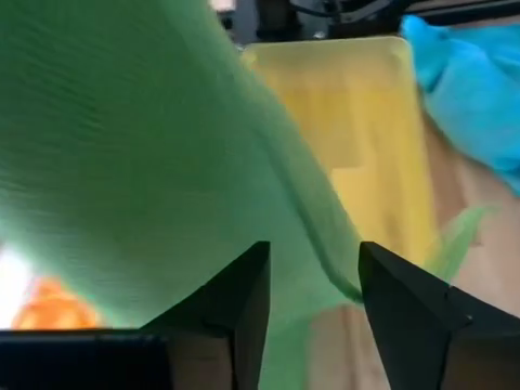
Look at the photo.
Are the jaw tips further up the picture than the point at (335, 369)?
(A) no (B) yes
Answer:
(B)
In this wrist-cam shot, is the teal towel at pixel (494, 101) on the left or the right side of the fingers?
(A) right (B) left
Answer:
(A)
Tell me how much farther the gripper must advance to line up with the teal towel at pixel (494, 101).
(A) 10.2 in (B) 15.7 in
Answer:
(A)
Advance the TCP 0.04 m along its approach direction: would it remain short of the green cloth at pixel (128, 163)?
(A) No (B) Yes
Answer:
(A)
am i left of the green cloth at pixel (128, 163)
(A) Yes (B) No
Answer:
(B)
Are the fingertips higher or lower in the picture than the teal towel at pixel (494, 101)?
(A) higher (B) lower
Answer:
(B)
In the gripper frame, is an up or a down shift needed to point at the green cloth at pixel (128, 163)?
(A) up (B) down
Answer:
(A)
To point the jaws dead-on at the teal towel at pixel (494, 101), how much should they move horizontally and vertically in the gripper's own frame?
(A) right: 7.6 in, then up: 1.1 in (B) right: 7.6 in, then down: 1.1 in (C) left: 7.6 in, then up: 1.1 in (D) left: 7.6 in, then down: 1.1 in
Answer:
(A)
